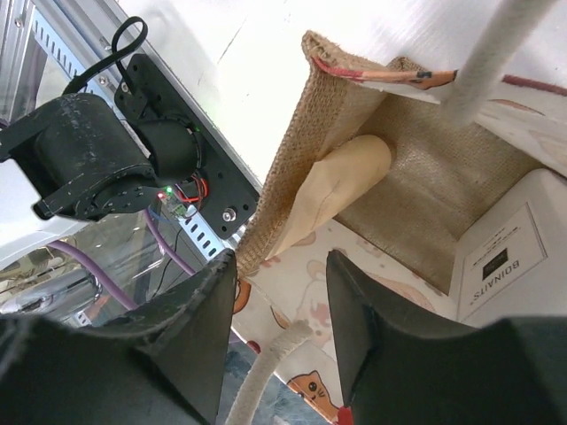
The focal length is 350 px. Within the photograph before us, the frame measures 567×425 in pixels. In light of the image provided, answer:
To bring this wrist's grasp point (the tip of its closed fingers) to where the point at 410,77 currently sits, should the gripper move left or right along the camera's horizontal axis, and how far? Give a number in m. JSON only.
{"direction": "right", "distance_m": 0.039}

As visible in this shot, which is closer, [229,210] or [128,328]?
[128,328]

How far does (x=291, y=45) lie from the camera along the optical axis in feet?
0.874

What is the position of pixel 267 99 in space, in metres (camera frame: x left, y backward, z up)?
(0.014, -0.292, 0.098)

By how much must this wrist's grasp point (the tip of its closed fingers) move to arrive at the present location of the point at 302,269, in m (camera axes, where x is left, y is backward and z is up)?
(-0.013, -0.068, -0.017)

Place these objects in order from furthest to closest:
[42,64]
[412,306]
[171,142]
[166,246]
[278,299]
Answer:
[42,64]
[166,246]
[171,142]
[278,299]
[412,306]

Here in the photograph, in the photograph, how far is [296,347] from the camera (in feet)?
0.572

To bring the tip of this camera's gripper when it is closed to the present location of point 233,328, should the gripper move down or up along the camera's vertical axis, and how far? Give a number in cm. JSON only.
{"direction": "down", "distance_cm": 3.8}

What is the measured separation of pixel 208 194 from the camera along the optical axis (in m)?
0.355

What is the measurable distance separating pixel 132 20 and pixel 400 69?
0.794ft

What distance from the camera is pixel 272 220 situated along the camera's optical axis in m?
0.148

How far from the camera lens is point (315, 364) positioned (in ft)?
0.574

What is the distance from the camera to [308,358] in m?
0.175

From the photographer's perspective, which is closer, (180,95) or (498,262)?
(498,262)

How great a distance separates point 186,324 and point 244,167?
26.3 centimetres

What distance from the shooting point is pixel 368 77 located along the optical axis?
0.107 metres

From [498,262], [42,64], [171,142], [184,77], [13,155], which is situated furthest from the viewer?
[42,64]

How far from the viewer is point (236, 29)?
285 mm

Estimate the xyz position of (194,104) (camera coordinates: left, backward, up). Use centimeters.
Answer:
(8.7, -33.1, 10.7)

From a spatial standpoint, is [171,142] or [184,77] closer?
[171,142]

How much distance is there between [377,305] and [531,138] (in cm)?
15.2

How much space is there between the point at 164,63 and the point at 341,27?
0.181 m

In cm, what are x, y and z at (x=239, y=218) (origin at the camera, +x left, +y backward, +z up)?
(4.5, -34.6, -0.3)

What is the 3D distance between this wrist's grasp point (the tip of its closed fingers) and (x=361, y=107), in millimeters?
85

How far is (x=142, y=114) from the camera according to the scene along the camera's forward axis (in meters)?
0.358

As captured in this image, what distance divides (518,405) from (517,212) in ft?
0.586

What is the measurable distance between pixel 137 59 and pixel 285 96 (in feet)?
0.542
